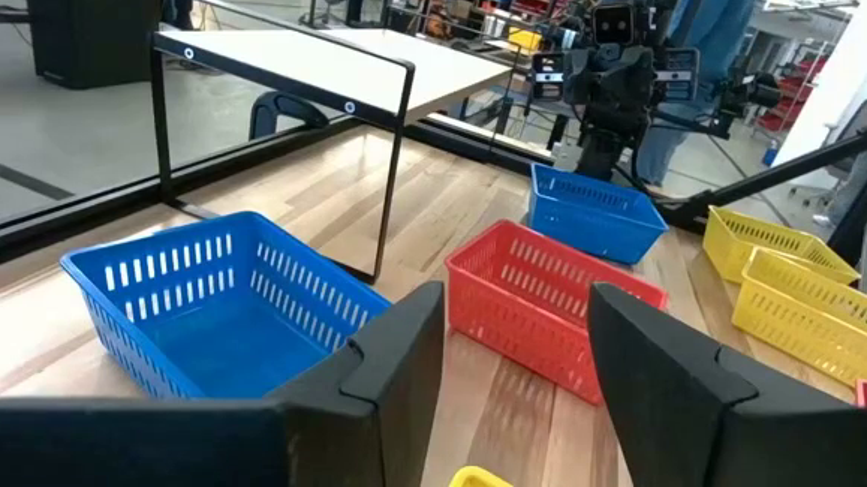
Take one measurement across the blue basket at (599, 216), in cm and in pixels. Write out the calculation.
Real size: about 14.4 cm
Edges: (531, 200), (659, 234)
Size in the image = sqrt((659 - 531)^2 + (234 - 200)^2) = 132 px
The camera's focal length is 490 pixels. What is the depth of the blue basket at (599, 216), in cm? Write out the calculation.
Depth = focal length * real size / size in the image = 490 * 14.4 / 132 = 53.5 cm
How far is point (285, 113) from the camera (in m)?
0.631
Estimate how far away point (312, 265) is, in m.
0.309
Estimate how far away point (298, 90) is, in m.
0.336
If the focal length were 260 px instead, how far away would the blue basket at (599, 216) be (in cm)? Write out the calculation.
Depth = focal length * real size / size in the image = 260 * 14.4 / 132 = 28.4 cm
